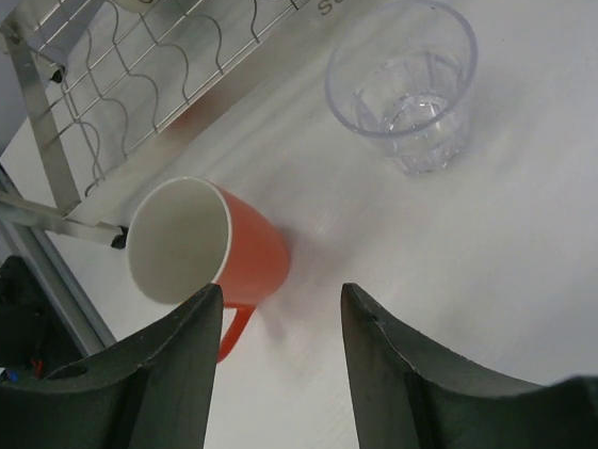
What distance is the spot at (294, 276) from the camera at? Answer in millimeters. 326
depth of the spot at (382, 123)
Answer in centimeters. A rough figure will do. 32
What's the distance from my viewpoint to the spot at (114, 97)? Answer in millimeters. 465
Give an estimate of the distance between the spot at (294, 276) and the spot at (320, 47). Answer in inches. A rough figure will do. 8
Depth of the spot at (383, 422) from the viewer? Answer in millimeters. 86
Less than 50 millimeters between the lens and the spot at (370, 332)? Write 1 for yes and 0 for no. 0
